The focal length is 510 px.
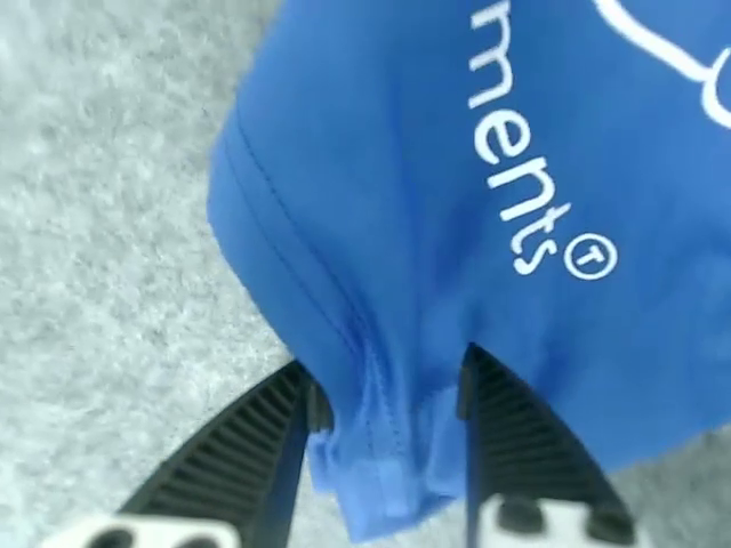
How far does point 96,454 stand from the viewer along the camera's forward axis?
0.178 m

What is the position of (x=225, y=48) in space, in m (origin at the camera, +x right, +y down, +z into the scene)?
(-0.036, -0.060, 0.137)

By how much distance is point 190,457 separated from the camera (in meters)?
0.092

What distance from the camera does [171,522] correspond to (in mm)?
76

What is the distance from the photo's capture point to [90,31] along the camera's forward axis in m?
0.138

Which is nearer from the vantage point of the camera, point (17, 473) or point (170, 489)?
point (170, 489)

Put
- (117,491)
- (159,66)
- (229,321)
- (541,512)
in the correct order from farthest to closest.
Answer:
1. (117,491)
2. (229,321)
3. (159,66)
4. (541,512)

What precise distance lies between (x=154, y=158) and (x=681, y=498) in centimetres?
19.5

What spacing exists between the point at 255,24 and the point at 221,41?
0.034 feet

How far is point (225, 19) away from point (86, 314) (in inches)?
3.87

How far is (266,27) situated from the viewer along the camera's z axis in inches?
5.31

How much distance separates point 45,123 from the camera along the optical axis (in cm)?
14.6

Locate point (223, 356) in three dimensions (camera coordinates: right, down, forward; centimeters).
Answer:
(-4.4, 2.6, 16.3)

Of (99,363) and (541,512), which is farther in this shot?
(99,363)

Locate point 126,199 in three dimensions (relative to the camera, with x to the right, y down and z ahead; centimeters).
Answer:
(-6.9, -2.2, 15.1)

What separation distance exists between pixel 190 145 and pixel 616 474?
0.163 m

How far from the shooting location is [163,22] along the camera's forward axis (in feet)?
0.447

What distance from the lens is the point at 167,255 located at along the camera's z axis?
0.509 feet

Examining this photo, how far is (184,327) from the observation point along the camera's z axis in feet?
0.530

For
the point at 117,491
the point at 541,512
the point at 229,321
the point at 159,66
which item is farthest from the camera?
the point at 117,491

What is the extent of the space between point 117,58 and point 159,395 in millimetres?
102

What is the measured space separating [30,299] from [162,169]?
0.205ft

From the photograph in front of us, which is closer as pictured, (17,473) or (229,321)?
(229,321)
